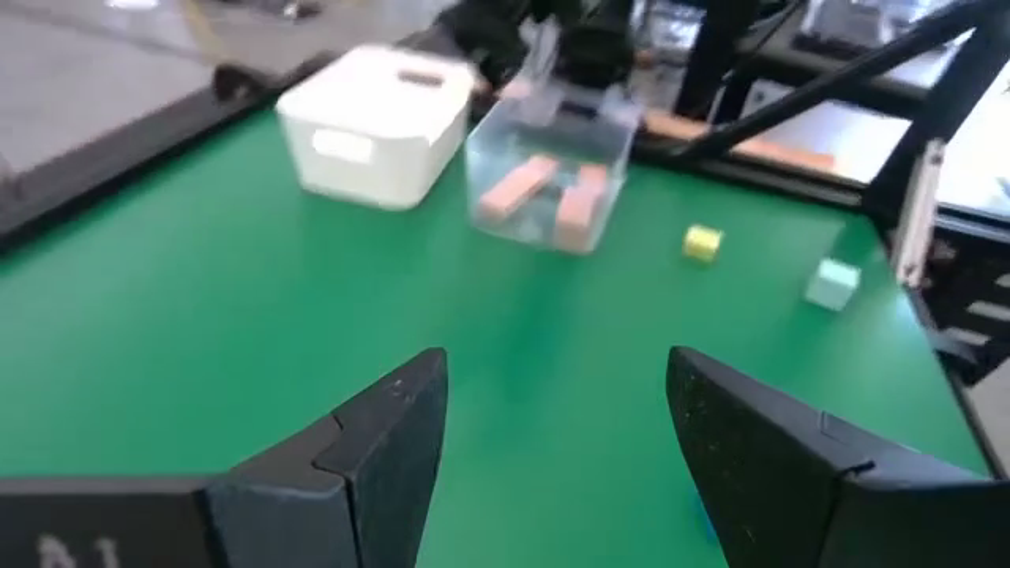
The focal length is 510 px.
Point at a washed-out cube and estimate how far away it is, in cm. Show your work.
Position in the image: (832, 286)
Edge pixels: (825, 307), (842, 262)
Size in pixels = sqrt((842 - 825)**2 + (307 - 262)**2) = 48 px
Actual size ~ 4.2 cm
Depth = focal length * actual size / size in pixels = 510 * 4.2 / 48 = 44.6 cm
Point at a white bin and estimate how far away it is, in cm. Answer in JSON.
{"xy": [370, 149], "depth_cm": 44.4}
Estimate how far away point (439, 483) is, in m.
0.295
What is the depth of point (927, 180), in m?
0.517
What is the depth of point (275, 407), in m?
0.318
